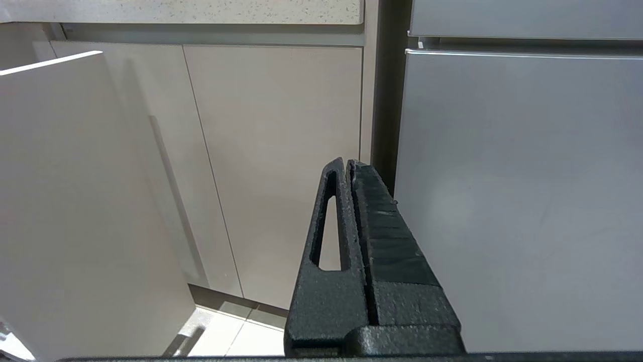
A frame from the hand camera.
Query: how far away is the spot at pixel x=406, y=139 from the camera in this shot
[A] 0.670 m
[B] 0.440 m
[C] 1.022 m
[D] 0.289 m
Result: B
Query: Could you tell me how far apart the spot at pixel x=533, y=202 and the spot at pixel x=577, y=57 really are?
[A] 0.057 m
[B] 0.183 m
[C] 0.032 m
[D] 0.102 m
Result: B
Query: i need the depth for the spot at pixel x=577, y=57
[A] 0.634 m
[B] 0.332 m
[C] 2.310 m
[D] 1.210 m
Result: B
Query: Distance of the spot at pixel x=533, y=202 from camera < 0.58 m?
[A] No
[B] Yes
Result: B
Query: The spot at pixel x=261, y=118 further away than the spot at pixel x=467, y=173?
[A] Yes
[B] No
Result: A
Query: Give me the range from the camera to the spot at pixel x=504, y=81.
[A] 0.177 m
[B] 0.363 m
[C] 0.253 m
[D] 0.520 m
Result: B
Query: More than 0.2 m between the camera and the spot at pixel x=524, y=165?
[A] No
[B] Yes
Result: B
